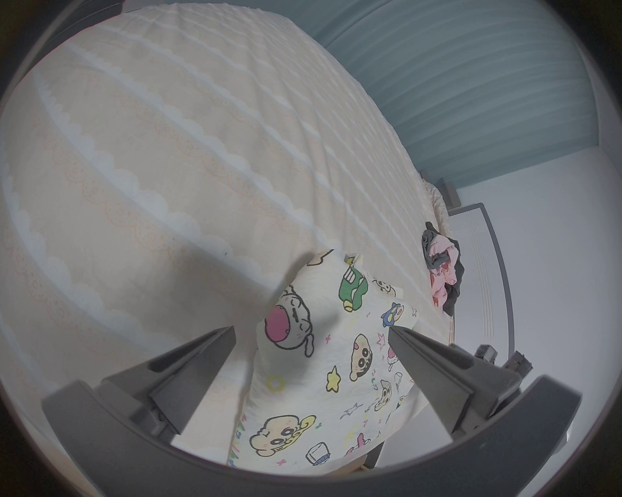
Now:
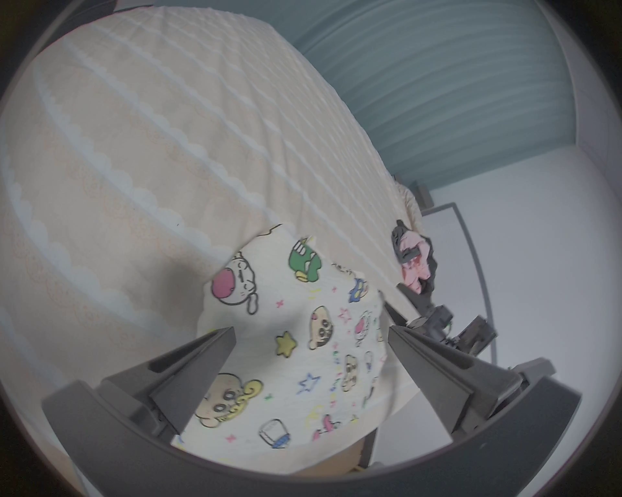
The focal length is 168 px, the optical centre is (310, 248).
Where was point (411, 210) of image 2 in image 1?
[439, 211]
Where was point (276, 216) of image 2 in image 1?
[323, 234]
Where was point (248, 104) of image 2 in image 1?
[285, 106]
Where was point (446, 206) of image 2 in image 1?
[474, 206]
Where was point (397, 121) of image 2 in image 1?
[424, 117]
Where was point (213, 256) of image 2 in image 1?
[264, 285]
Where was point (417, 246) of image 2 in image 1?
[446, 251]
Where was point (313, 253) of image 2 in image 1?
[361, 279]
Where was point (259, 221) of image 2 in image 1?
[307, 241]
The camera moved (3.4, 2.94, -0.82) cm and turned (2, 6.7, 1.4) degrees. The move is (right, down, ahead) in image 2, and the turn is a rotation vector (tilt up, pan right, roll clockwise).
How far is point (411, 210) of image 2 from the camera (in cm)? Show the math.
Same point in image 1: (439, 211)
Lens distortion: too large to triangulate
Depth ≈ 112.7 cm
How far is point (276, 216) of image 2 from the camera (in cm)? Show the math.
Same point in image 1: (323, 234)
Lens distortion: small
Without the rotation = (323, 234) rotated by (-2, -6.7, -1.4) degrees = (303, 240)
Shift in x = 303 - 276 = 27 px
Pixels from centre = 303 - 310 = -7 px
Depth = (focal length · move right - pixels from centre · move ahead) / shift = (168 · 3.4 - (-7) · (-0.82)) / 27 = (571.2 - 5.74) / 27 = 565.46 / 27 = 20.9 cm
